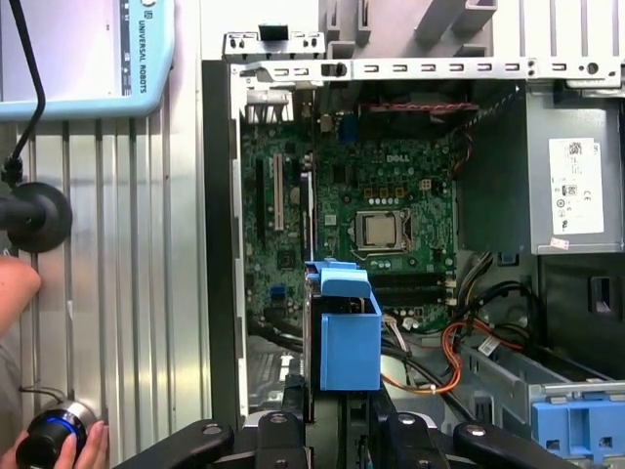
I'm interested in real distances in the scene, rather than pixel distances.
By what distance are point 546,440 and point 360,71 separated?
0.32 meters

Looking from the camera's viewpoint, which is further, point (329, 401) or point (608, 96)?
point (608, 96)

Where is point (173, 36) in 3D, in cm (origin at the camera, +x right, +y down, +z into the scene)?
(-15.5, -22.5, 42.5)

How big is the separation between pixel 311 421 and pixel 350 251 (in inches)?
12.58

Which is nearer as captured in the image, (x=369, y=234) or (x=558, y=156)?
(x=558, y=156)

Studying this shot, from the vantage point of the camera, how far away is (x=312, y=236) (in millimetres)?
376

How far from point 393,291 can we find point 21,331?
43.8 cm

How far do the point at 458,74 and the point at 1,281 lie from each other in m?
0.47

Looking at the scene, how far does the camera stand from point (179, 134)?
1.504ft

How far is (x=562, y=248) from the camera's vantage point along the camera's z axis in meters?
0.31

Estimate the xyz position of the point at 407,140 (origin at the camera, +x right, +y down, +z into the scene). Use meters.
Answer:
(0.110, -0.115, 0.449)

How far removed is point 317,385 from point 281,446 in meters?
0.04

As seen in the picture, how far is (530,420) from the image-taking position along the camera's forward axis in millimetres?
305

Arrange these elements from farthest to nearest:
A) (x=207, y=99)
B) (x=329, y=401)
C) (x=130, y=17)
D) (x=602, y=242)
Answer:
(x=130, y=17)
(x=602, y=242)
(x=207, y=99)
(x=329, y=401)

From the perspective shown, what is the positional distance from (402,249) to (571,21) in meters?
0.36

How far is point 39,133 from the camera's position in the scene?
1.488 feet

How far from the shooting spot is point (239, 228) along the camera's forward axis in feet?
0.97

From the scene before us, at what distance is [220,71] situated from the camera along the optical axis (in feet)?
0.95

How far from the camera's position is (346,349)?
125 mm

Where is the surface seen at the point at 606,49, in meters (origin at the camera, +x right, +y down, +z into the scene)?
(0.365, -0.236, 0.475)

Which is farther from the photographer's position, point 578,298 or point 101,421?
point 101,421

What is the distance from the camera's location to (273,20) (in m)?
0.46

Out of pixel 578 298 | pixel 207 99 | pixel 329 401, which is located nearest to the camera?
pixel 329 401
